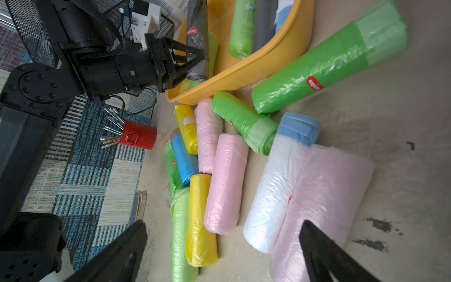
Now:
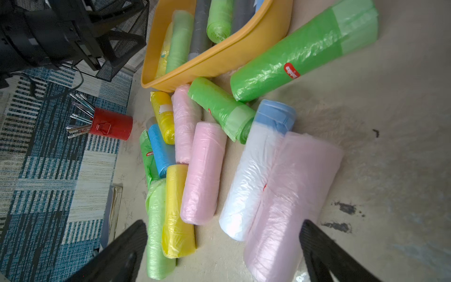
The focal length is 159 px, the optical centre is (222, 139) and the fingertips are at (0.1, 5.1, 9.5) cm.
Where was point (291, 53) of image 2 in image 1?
[314, 67]
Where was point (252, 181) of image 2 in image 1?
[277, 193]
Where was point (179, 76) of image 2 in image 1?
[202, 91]
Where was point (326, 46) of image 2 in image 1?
[350, 59]
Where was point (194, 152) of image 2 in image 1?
[217, 163]
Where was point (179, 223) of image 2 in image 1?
[202, 232]
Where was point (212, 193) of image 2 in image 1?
[235, 203]
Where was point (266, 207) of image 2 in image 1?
[293, 220]
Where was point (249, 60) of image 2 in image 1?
[271, 74]
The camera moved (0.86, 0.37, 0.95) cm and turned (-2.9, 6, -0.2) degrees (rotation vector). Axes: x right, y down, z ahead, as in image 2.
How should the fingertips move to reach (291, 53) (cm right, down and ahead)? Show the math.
Same point in image 1: (314, 67)
Lens distortion: small
Corrected for the turn = (314, 67) rotated by (2.9, -6, 0.2) degrees = (295, 62)
Shift in y = 62 - 53 = 9 px, too small to triangulate
Depth by eye: about 16.9 cm
Right of the camera: about 7.4 cm
Down from the camera: about -8.6 cm
From the fingertips = (right, down, depth) - fingertips = (7.4, -8.6, 16.9) - (0.1, 5.1, 9.5) = (7.3, -13.7, 7.4) cm
Between the fingers? no
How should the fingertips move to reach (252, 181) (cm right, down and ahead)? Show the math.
Same point in image 1: (277, 193)
Lens distortion: small
Corrected for the turn = (277, 193) rotated by (2.9, -6, 0.2) degrees = (258, 183)
Shift in x = 258 - 252 = 6 px, too small to triangulate
Depth by eye: about 17.2 cm
Right of the camera: about 3.2 cm
Down from the camera: about 4.2 cm
From the fingertips = (right, down, depth) - fingertips = (3.2, 4.2, 17.2) - (0.1, 5.1, 9.5) = (3.1, -0.9, 7.7) cm
Between the fingers? no
